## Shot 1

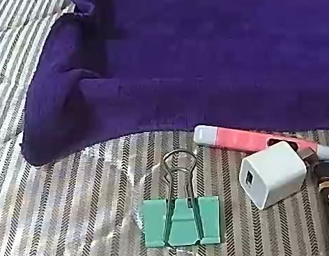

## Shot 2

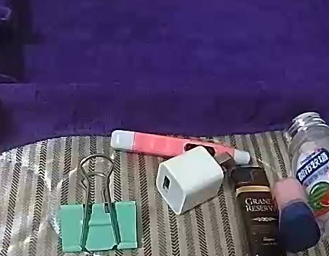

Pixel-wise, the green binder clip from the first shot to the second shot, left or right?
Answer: left
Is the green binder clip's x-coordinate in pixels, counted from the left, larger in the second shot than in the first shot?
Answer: no
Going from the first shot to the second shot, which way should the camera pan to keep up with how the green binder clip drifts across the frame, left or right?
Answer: left
